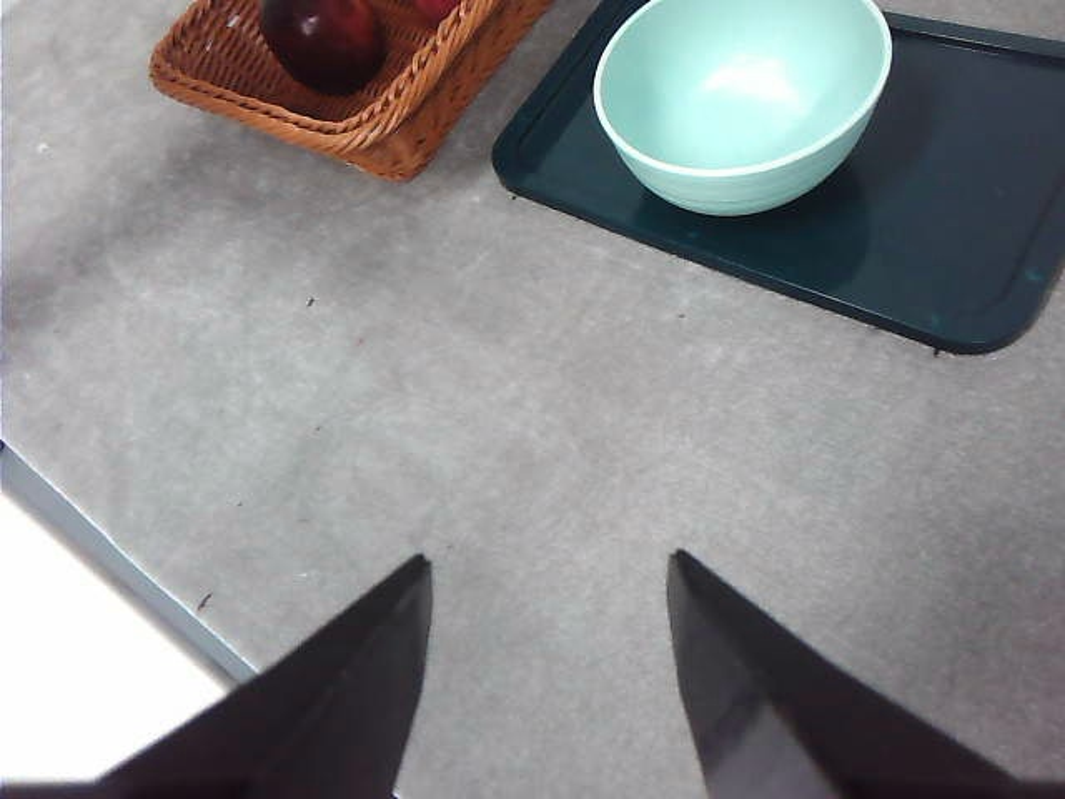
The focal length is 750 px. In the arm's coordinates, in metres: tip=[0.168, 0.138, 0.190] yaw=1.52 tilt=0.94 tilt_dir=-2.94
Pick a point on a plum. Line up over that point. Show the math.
Plum: at (323, 35)
Going straight down, the gripper lands at: (699, 716)
Offset right in the image ≈ -0.163 m
Offset up in the image ≈ 0.343 m
Image right, in the arm's axes = (cos(yaw), sin(yaw)) = (cos(1.52), sin(1.52)) = (0.051, 0.999)
Image up, in the arm's axes = (-sin(yaw), cos(yaw)) = (-0.999, 0.051)
Move = offset right * image right + offset up * image up = -0.163 * (0.051, 0.999) + 0.343 * (-0.999, 0.051) = (-0.351, -0.145) m
New position = tip + move = (0.168, 0.138) + (-0.351, -0.145) = (-0.183, -0.007) m
Length of the move = sqrt((-0.351)^2 + (-0.145)^2) = 0.380 m
Lined up to begin with (within 0.02 m)? 0.380 >= 0.02, so no
